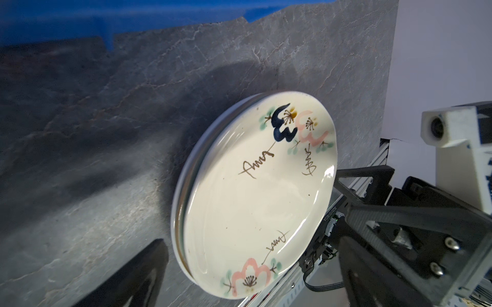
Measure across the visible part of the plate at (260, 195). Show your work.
True span ~ 18.5 cm
Opposite edges: (210, 293), (309, 95)
Apparent span = sqrt((309 - 210)**2 + (293 - 95)**2) = 221 px
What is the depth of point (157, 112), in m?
0.126
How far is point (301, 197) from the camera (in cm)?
22.3
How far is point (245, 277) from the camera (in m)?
0.180
